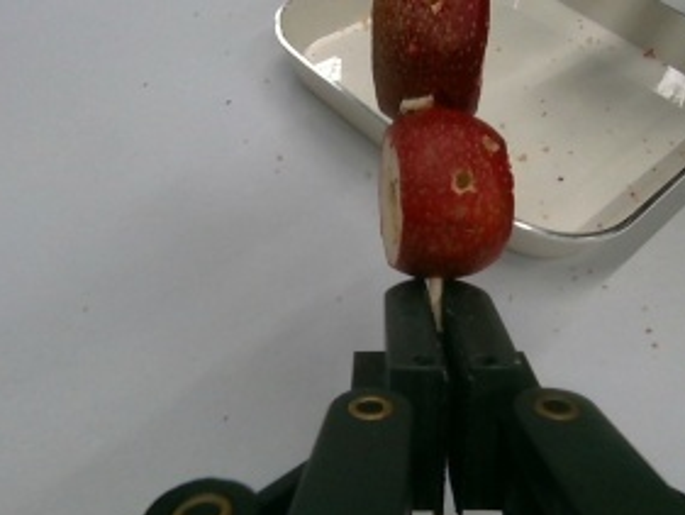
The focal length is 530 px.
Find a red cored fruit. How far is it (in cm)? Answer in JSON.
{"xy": [447, 179], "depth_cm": 7.5}
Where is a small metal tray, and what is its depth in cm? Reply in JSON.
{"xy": [622, 91], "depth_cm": 21.4}
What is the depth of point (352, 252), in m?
0.160
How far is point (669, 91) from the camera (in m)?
0.217
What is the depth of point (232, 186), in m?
0.171
